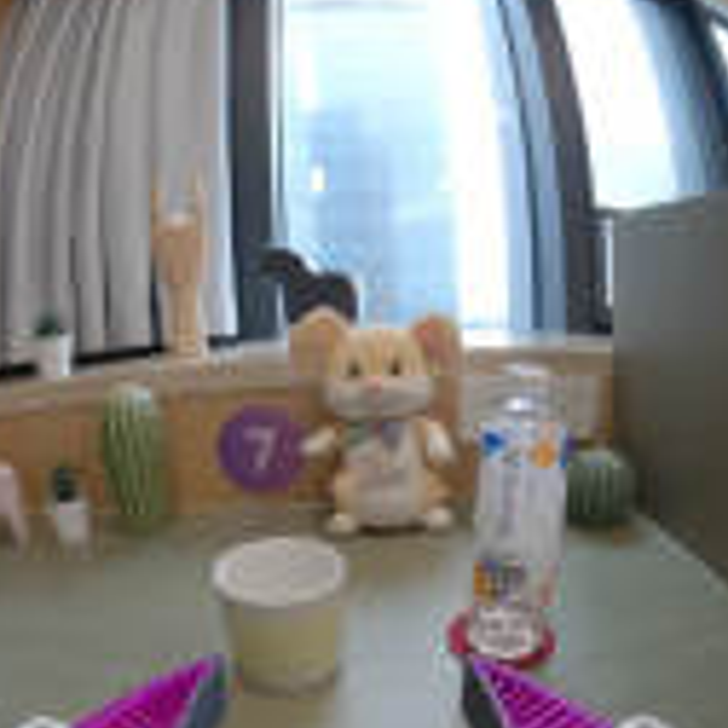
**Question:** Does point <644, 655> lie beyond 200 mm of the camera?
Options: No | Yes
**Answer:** Yes

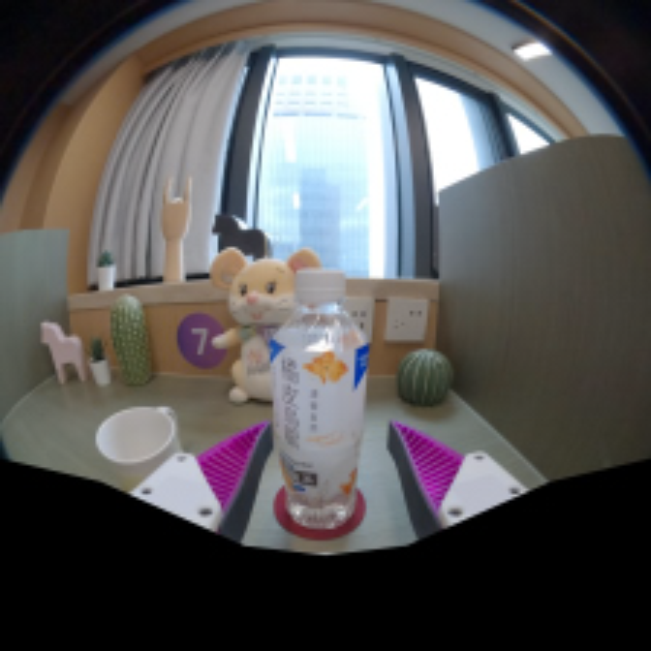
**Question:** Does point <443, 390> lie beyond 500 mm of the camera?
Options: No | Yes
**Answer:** No

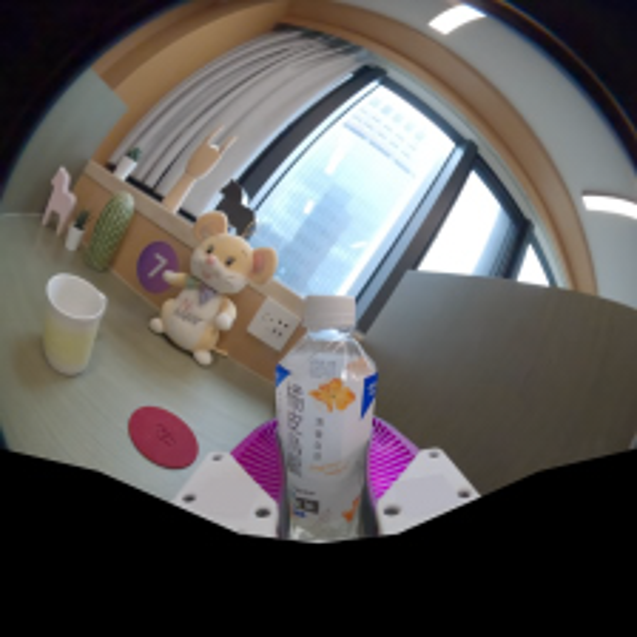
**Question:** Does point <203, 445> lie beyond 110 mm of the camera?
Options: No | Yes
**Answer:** Yes

